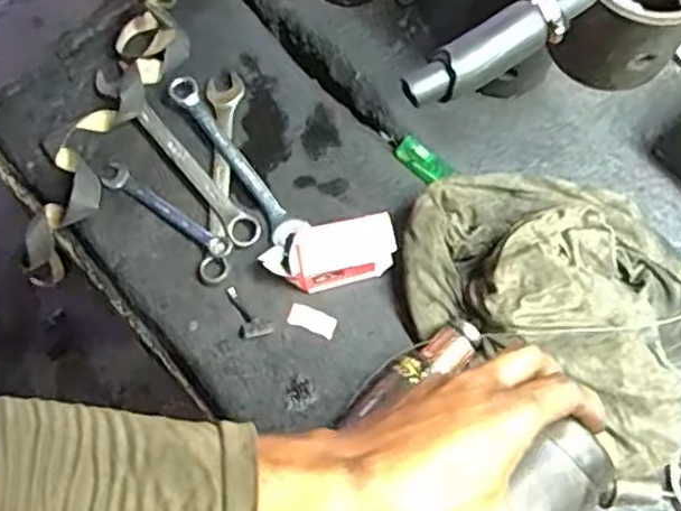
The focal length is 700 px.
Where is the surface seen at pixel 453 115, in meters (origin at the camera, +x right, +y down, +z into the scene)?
(0.105, -0.131, 0.656)

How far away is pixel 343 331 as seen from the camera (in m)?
0.604

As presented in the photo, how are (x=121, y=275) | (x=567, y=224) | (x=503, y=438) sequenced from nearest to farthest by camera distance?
(x=503, y=438), (x=567, y=224), (x=121, y=275)

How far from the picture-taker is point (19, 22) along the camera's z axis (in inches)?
66.59

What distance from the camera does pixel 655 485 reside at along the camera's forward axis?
0.537 meters

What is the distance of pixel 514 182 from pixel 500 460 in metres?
0.311

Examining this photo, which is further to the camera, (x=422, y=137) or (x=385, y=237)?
(x=422, y=137)

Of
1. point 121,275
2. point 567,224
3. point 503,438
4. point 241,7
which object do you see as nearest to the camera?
point 503,438

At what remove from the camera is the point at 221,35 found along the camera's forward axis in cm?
70.3

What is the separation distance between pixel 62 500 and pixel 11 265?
138.9 cm

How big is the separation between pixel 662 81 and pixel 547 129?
12.3cm

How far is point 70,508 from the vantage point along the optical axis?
0.979 feet

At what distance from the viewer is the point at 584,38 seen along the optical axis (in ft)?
1.464

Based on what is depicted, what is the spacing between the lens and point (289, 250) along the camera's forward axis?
0.604 metres

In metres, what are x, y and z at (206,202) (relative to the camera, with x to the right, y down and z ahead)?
(-0.122, -0.048, 0.634)

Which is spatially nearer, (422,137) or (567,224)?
(567,224)

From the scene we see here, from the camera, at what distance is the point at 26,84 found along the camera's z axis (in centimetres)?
68.8

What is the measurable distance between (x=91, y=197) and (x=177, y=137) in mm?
98

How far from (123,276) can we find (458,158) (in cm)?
32.1

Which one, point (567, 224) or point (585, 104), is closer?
point (567, 224)

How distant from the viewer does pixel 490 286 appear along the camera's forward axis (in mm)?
535

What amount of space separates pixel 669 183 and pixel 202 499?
51.9 centimetres

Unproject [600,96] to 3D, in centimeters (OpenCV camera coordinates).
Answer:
(24.5, -14.9, 66.0)
